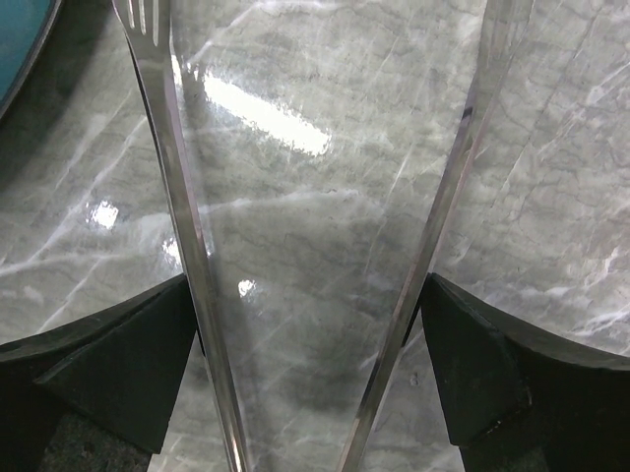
lateral delta fingertips to the teal plate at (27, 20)
(Unit: centimetres) Digits only. Use signs: + is right.
-9.1
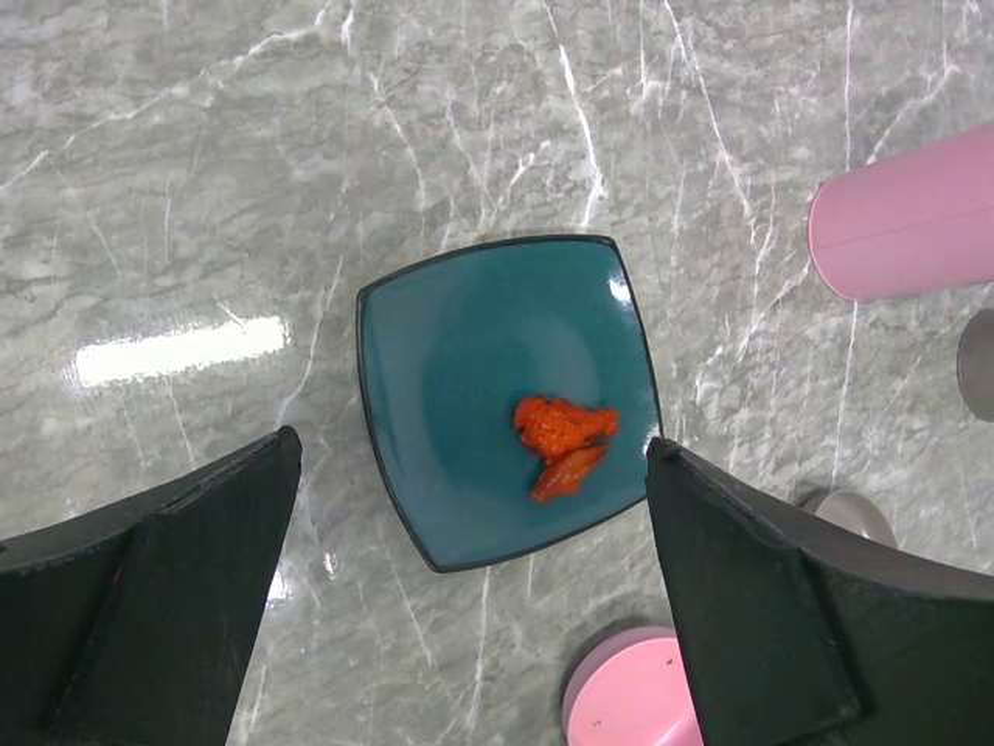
lateral delta fingertips to the pink lid at (626, 692)
(Unit: centimetres) Digits only. Positive means right.
9.5
